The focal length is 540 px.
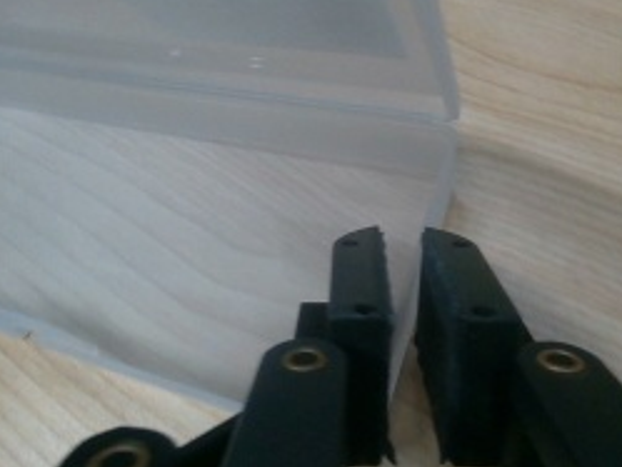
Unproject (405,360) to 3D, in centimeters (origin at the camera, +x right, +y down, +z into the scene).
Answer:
(1.7, 2.3, 9.5)

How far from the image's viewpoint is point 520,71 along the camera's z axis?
0.480ft

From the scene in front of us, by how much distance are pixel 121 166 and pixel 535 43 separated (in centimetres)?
12.3

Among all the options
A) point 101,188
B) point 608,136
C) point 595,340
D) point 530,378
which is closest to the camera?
point 530,378

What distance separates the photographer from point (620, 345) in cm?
10.7

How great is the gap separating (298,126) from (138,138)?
0.186 feet

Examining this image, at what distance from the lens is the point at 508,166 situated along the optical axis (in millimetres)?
133

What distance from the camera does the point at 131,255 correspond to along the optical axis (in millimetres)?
146

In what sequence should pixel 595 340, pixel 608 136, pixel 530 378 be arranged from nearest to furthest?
pixel 530 378 < pixel 595 340 < pixel 608 136

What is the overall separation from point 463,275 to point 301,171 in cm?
6.7

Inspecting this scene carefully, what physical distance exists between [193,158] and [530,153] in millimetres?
90

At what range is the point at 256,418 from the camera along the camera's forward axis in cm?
6.1

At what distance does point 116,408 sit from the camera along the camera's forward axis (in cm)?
12.7

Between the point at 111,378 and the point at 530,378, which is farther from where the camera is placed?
the point at 111,378

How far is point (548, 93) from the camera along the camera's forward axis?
0.141 meters

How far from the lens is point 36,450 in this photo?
127 millimetres

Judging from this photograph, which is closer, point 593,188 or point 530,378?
point 530,378

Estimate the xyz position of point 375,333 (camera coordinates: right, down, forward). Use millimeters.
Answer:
(9, 14, 74)

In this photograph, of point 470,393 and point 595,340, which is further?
point 595,340

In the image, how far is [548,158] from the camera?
0.132 metres

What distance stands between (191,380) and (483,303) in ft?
0.247

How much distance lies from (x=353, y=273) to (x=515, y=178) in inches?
2.63

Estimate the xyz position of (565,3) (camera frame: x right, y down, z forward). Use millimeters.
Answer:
(73, -66, 153)
